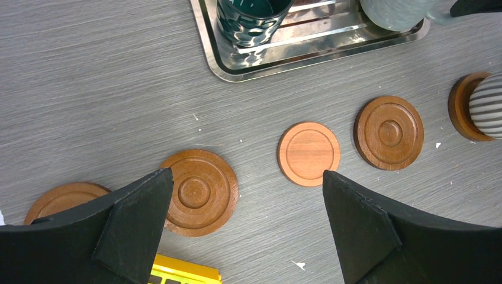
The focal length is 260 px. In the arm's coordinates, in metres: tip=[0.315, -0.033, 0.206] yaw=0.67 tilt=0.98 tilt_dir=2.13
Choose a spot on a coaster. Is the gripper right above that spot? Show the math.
Coaster: pixel (206, 189)
Where the gripper would land: (226, 170)
Offset right in the picture ≈ -0.025 m
Offset up in the picture ≈ -0.024 m
Picture right, in the arm's axes = (cos(yaw), sin(yaw)) = (cos(0.67), sin(0.67)) = (0.784, 0.621)
Picture up, in the arm's axes = (-sin(yaw), cos(yaw)) = (-0.621, 0.784)
Move = offset right × picture right + offset up × picture up = -0.025 × (0.784, 0.621) + (-0.024) × (-0.621, 0.784) = (-0.005, -0.034) m
New position = tip + move = (0.315, -0.033) + (-0.005, -0.034) = (0.310, -0.067) m
Length of the move = √((-0.005)² + (-0.034)²) = 0.034 m
Lined up (within 0.02 m)? 0.034 ≥ 0.02, so no
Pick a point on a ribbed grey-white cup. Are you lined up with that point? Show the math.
Ribbed grey-white cup: pixel (485, 102)
Where the gripper would land: (226, 170)
Offset right in the picture ≈ 0.359 m
Offset up in the picture ≈ 0.096 m
Picture right, in the arm's axes = (cos(yaw), sin(yaw)) = (cos(0.67), sin(0.67)) = (0.784, 0.621)
Picture up, in the arm's axes = (-sin(yaw), cos(yaw)) = (-0.621, 0.784)
Move = offset right × picture right + offset up × picture up = 0.359 × (0.784, 0.621) + 0.096 × (-0.621, 0.784) = (0.222, 0.298) m
New position = tip + move = (0.315, -0.033) + (0.222, 0.298) = (0.537, 0.265) m
Length of the move = √(0.222² + 0.298²) = 0.372 m
Lined up (within 0.02 m)? 0.372 ≥ 0.02, so no
